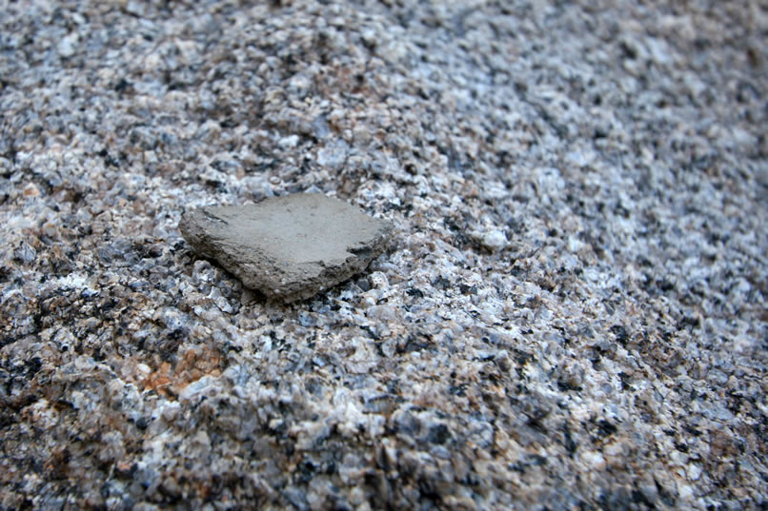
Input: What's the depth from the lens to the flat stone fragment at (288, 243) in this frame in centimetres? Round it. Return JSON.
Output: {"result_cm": 26}
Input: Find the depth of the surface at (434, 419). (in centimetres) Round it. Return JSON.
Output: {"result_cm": 23}
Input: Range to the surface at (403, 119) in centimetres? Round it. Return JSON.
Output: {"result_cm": 30}
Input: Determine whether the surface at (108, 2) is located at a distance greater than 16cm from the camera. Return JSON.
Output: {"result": true}
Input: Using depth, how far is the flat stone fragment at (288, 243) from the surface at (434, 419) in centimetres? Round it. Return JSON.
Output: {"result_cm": 6}
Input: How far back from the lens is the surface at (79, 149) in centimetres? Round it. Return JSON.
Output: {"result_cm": 29}
